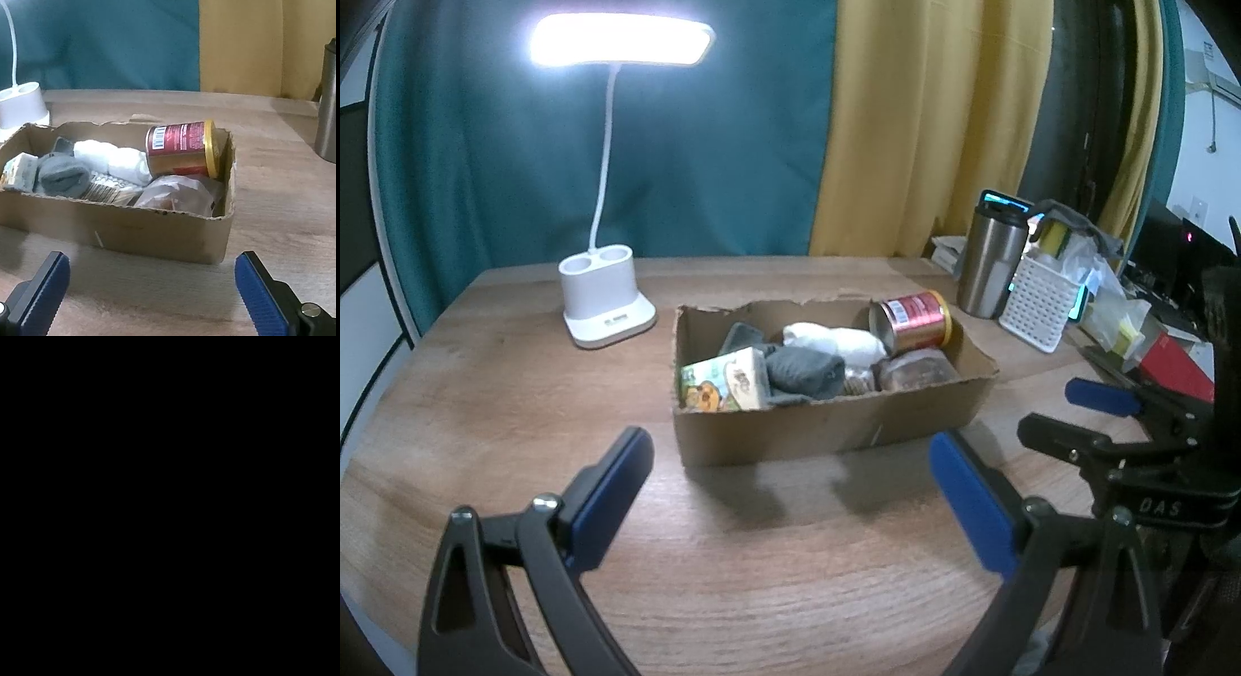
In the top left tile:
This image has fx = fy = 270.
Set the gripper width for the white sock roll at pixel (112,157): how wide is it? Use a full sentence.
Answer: The breadth of the white sock roll at pixel (112,157) is about 0.029 m.
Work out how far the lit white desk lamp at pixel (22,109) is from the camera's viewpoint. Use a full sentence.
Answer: The lit white desk lamp at pixel (22,109) is at a depth of 0.422 m.
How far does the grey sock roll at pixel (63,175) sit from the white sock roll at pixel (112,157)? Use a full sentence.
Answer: The direct distance between the white sock roll at pixel (112,157) and the grey sock roll at pixel (63,175) works out to 0.052 m.
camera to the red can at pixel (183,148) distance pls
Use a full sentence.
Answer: The depth of the red can at pixel (183,148) is 0.235 m.
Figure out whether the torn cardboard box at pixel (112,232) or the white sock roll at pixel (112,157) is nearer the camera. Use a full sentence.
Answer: Between the white sock roll at pixel (112,157) and the torn cardboard box at pixel (112,232), the one closer to the camera is the torn cardboard box.
